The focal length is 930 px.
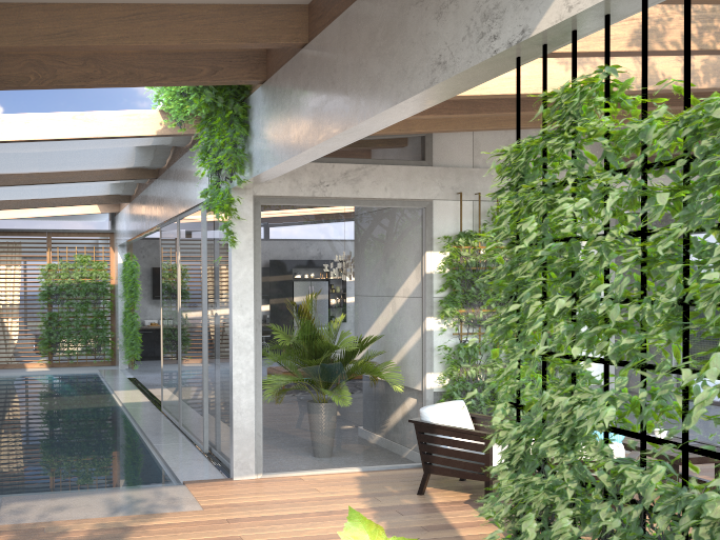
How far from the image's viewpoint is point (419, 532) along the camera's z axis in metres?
6.79

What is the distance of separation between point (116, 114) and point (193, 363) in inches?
119

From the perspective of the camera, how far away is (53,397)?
15703 millimetres

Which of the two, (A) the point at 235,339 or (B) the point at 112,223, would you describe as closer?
(A) the point at 235,339

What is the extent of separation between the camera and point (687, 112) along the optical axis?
2629 millimetres

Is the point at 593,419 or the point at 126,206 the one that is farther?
the point at 126,206

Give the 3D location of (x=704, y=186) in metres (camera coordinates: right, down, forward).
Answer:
(0.97, -0.23, 2.70)

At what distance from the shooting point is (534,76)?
7.13m

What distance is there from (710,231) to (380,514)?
17.0ft

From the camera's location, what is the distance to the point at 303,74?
6293 millimetres

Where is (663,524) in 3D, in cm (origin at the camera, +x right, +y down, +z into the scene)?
(87, 73, 270)

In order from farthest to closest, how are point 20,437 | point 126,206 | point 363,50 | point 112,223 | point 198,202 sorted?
point 112,223
point 126,206
point 20,437
point 198,202
point 363,50

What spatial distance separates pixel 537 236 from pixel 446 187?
19.2ft

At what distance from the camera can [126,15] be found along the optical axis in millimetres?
5867

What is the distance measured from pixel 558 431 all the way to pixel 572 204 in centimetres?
79

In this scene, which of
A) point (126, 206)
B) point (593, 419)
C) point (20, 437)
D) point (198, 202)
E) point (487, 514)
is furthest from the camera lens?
point (126, 206)

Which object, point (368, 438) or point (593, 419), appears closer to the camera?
point (593, 419)

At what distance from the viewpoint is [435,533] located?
22.2ft

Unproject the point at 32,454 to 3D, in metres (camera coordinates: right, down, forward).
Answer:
(-3.72, 2.09, 10.35)

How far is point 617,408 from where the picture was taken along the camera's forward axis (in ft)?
10.2

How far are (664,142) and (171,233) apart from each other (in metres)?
10.4

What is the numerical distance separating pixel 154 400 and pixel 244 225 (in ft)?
22.7

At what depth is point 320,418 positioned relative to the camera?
8.92 m
